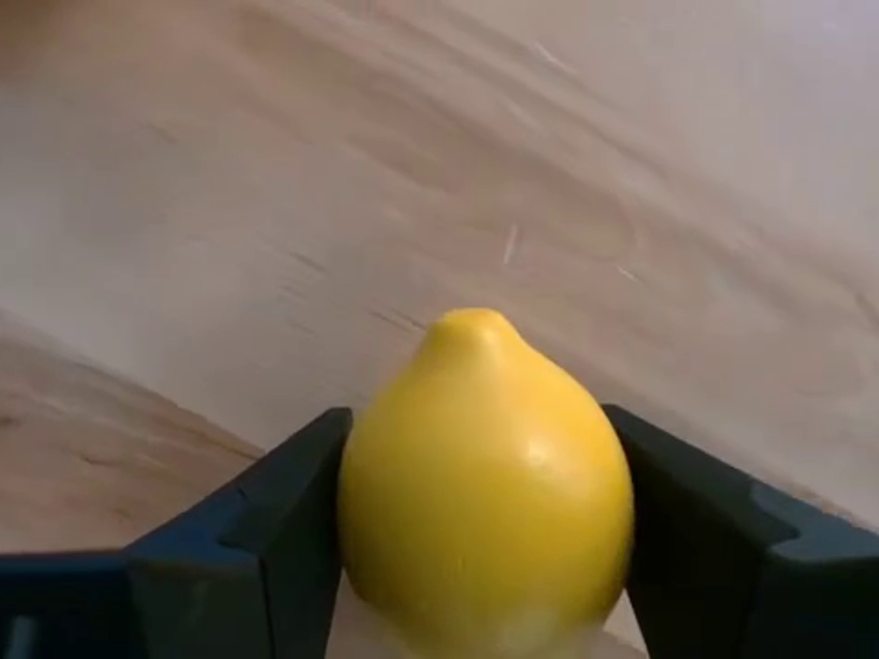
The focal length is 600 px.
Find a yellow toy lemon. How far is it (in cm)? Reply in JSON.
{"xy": [488, 484], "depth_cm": 7.3}
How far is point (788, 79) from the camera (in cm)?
11.0
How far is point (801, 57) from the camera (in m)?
0.110
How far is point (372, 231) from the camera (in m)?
0.110
